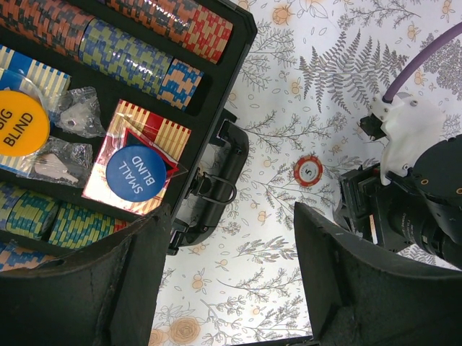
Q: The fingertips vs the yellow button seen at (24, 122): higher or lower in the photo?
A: lower
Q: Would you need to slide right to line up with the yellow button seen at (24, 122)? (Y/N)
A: N
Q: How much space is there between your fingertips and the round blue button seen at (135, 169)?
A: 121 mm
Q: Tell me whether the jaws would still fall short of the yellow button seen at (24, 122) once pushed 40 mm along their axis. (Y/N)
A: Y
